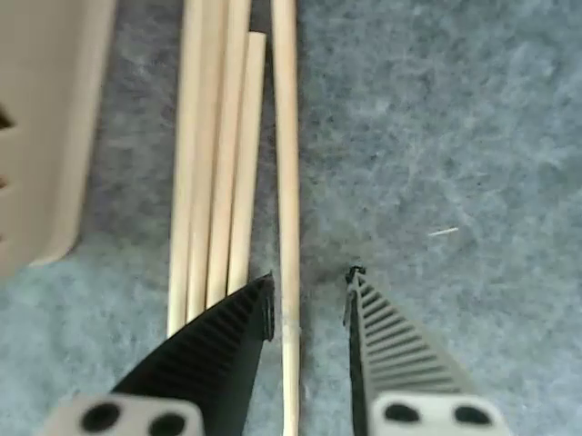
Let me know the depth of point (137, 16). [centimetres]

11.1cm

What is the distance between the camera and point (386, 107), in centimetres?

11.1cm

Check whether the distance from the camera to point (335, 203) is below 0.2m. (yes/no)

yes

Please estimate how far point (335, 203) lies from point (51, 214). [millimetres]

87mm

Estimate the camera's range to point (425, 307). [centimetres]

13.0cm

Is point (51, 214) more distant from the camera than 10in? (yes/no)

no

